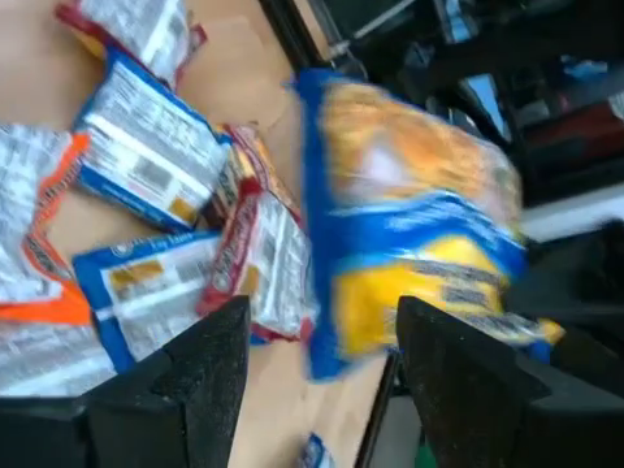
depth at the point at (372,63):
0.619 m
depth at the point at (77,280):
0.286 m
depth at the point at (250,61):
0.547 m
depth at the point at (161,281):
0.316 m
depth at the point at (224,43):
0.508 m
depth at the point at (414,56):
0.579 m
